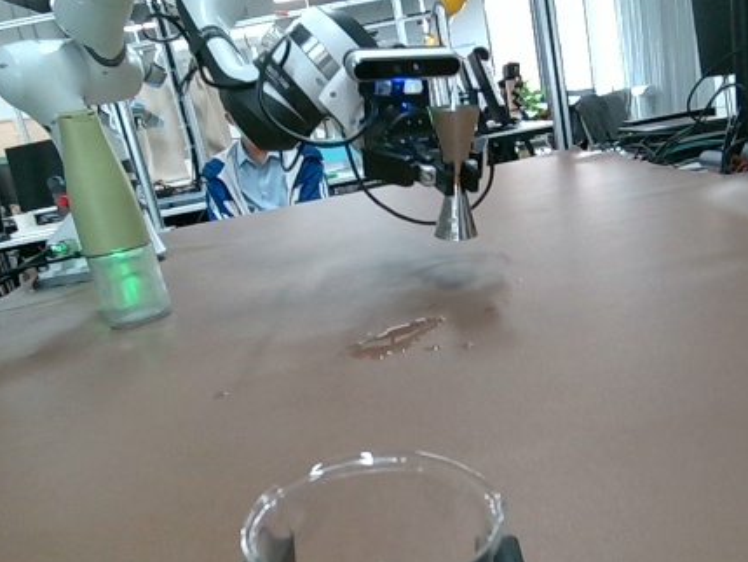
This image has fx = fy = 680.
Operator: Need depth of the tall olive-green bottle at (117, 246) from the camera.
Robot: Approximately 28.4in.
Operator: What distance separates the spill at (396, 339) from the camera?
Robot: Approximately 20.8in.
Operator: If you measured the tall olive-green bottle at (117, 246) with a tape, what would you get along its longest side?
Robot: Approximately 9.0in.
